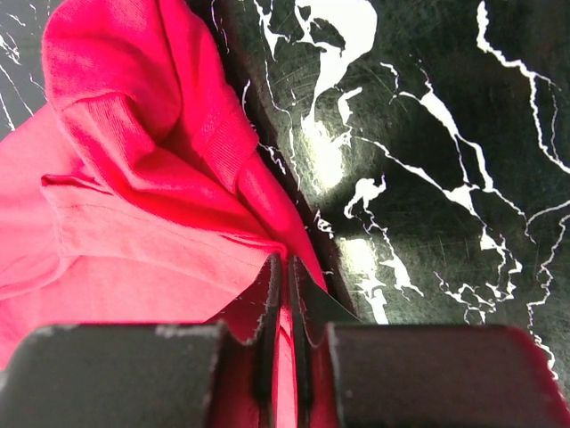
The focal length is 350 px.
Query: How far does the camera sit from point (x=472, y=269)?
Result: 13.4 cm
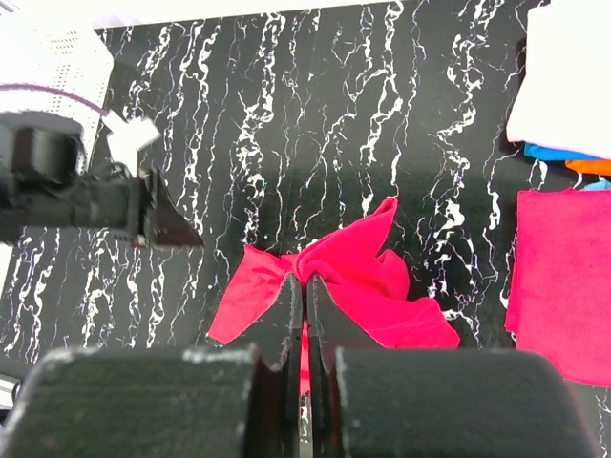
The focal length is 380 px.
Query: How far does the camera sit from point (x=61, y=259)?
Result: 72.2 cm
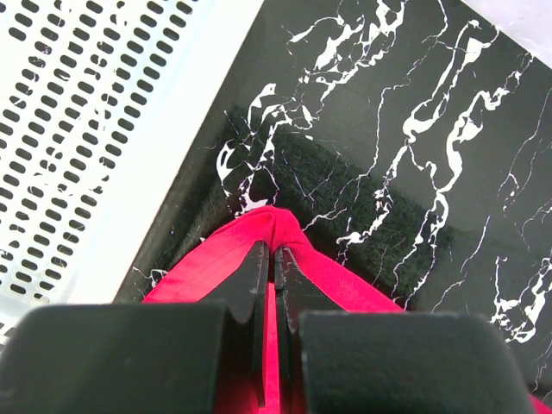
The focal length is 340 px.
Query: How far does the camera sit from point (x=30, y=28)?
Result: 20.8 cm
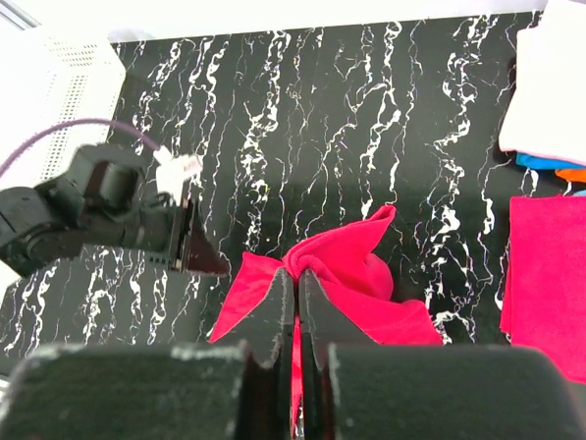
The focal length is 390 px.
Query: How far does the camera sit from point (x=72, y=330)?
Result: 72.2 cm
